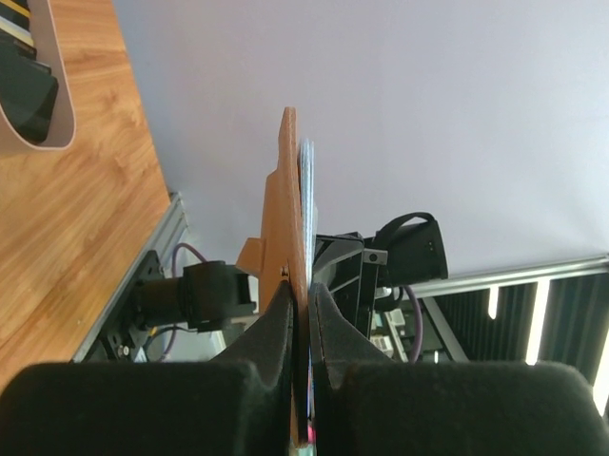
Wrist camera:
### How much distance lies between the spot at pixel x=232, y=115 and the spot at pixel x=545, y=91, point to point, in inches? No need to be exact.
23

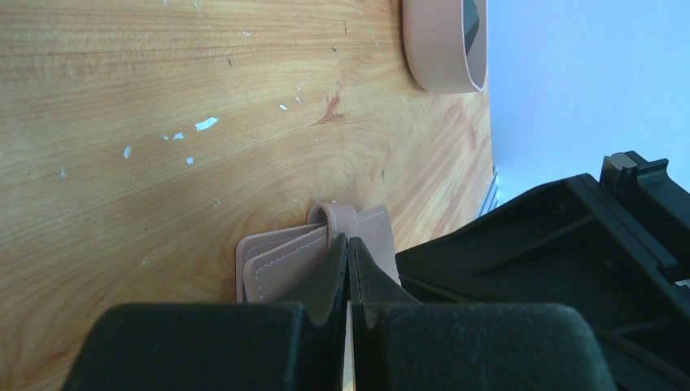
### How much distance lies between the spot at pixel x=29, y=133 and the spot at pixel x=191, y=49, point to point, in inches? No need to be exact.
2

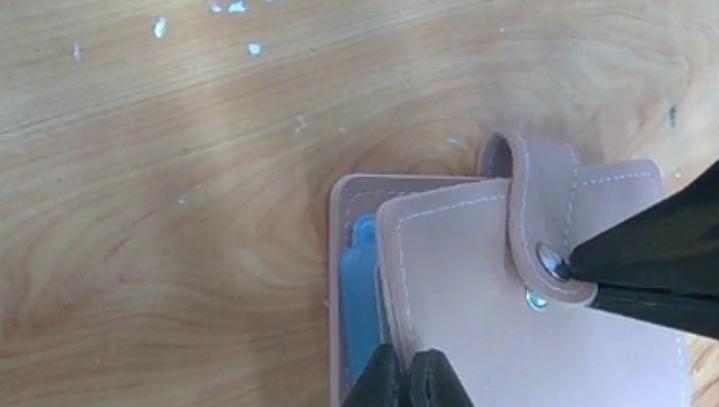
### How much distance lies between the spot at pixel x=193, y=381 and the spot at pixel x=402, y=227, point to point, in inches? No need to be exact.
2

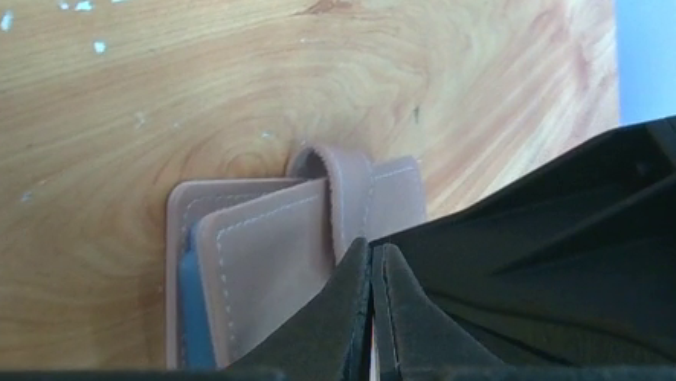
### How much distance lies between the spot at pixel x=2, y=275 and the spot at pixel x=333, y=113, point to point, in inches? No need to be exact.
4

